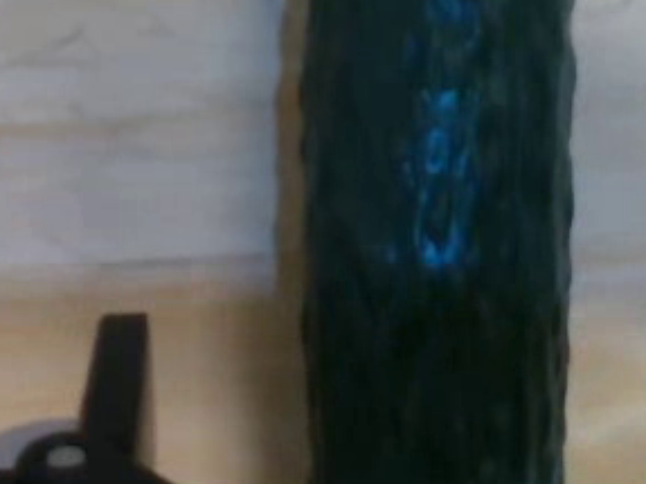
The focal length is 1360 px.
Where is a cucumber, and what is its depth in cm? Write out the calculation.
Pixel: (440, 73)
Endpoints: (305, 66), (572, 79)
Apparent size = sqrt((572 - 305)**2 + (79 - 66)**2) = 267 px
Actual size ~ 3.9 cm
Distance from the camera = focal length * actual size / apparent size = 1360 * 3.9 / 267 = 19.9 cm
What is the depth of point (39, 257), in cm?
22.7
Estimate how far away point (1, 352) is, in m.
0.23
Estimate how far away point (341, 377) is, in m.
0.19
